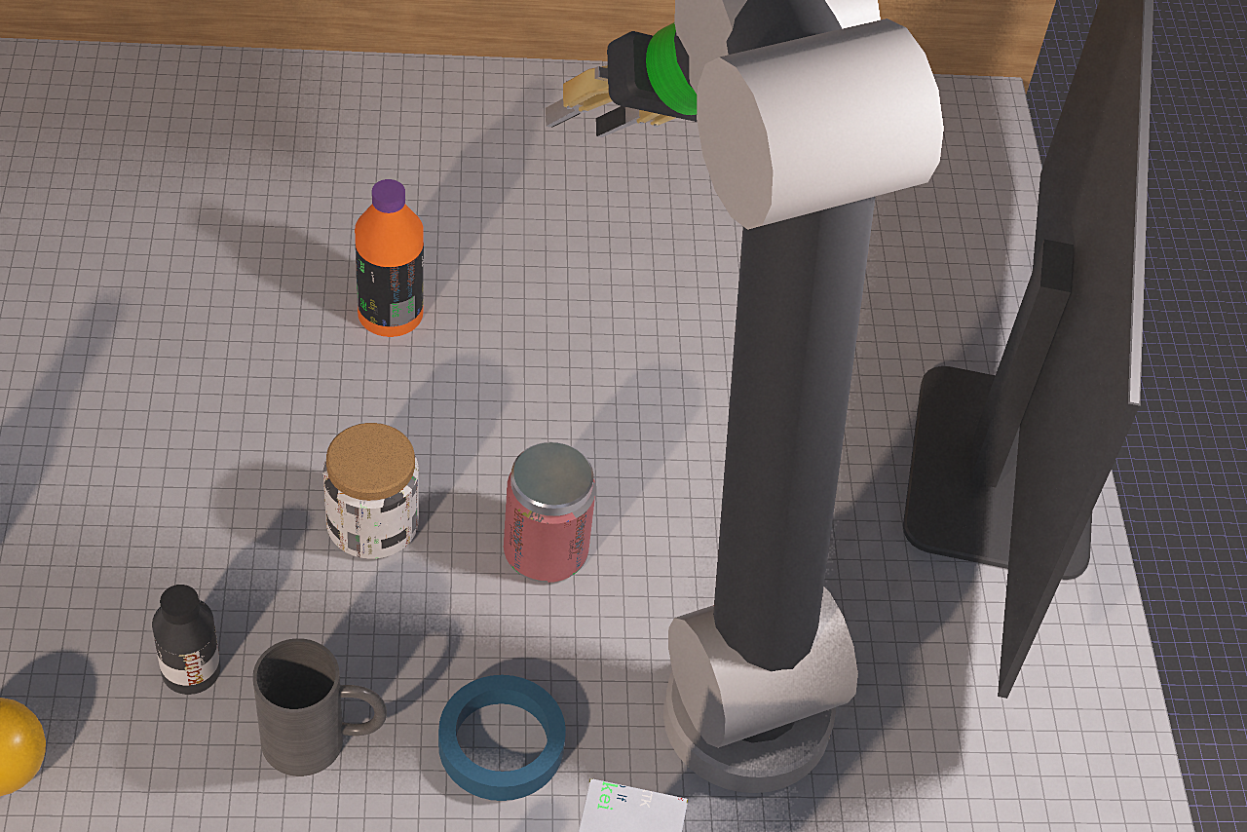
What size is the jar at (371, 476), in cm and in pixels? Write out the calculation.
Physical span ≈ 11.9 cm
Endpoints: (371, 423), (371, 557)
Span in pixels = 557 - 423 = 134 px
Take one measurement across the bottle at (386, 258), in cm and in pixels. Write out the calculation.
Physical span ≈ 6.1 cm
Endpoints: (356, 258), (423, 258)
Span in pixels = 423 - 356 = 67 px
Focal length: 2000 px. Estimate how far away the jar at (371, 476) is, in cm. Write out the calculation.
Distance from the camera = focal length · physical span / span in pixels = 2000 · 11.9 / 134 = 177.6 cm
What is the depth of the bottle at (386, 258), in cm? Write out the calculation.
Distance from the camera = focal length · physical span / span in pixels = 2000 · 6.1 / 67 = 182.1 cm
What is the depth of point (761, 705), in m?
1.555
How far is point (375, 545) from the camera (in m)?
1.730
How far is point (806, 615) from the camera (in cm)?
152.3
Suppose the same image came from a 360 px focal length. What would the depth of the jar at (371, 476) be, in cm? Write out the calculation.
Distance from the camera = focal length · physical span / span in pixels = 360 · 11.9 / 134 = 32.0 cm
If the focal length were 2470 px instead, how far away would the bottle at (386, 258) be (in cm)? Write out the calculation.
Distance from the camera = focal length · physical span / span in pixels = 2470 · 6.1 / 67 = 224.9 cm
